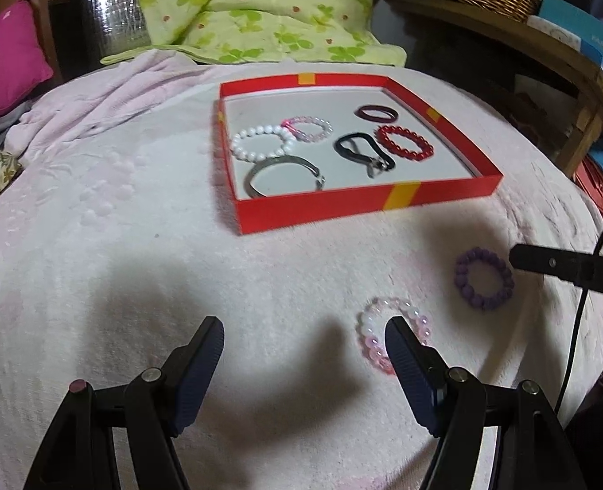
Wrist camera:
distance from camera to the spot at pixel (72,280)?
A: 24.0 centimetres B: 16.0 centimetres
B
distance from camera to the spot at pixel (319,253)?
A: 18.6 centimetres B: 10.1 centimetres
A
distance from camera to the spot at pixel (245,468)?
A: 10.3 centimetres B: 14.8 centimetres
A
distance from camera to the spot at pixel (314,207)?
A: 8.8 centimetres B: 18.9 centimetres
B
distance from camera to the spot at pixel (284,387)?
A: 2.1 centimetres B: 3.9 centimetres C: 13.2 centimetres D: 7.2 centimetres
C
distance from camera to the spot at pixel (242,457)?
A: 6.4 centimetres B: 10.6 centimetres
B
